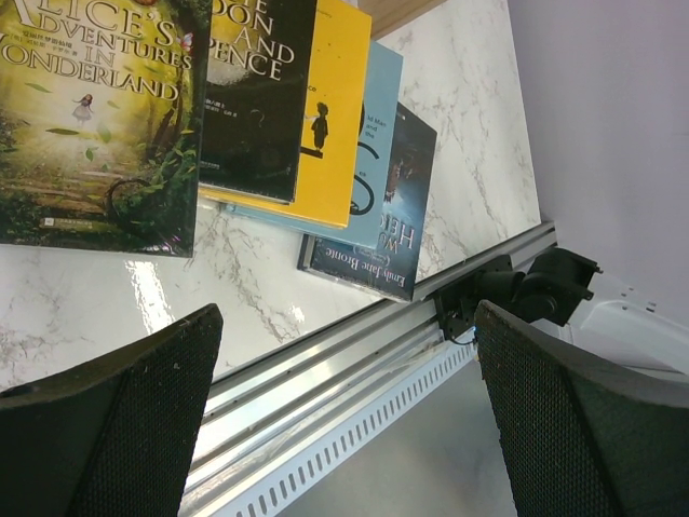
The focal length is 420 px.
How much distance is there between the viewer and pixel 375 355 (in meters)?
0.47

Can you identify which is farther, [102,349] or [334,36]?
[334,36]

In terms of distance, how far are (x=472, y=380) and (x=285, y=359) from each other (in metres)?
0.32

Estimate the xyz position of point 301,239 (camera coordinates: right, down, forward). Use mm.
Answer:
(-41, -19, 408)

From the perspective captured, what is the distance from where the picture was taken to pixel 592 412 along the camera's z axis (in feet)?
0.25

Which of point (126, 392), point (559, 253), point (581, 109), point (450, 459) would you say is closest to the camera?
point (126, 392)

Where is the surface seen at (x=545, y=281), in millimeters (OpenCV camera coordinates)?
(233, 26, 484)

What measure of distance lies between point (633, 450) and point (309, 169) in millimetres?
328

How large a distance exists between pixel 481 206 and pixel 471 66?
211 mm

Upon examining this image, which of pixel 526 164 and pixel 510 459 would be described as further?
pixel 526 164

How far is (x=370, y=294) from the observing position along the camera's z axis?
0.47 meters

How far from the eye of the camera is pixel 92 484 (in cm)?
7.7

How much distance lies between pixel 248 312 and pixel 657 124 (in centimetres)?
68.2

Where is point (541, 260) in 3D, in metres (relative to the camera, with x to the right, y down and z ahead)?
(0.243, 0.003, 0.516)

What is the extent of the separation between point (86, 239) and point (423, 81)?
1.467 feet

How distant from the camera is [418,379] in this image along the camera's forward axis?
51.2cm

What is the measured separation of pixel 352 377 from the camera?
17.44 inches

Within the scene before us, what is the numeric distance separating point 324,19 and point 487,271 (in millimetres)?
384

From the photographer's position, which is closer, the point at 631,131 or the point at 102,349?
the point at 102,349

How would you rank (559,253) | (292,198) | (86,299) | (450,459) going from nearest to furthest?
(86,299) → (292,198) → (559,253) → (450,459)

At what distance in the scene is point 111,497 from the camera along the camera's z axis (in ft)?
0.27

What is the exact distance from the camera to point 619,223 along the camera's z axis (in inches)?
28.38

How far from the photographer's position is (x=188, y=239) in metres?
0.29
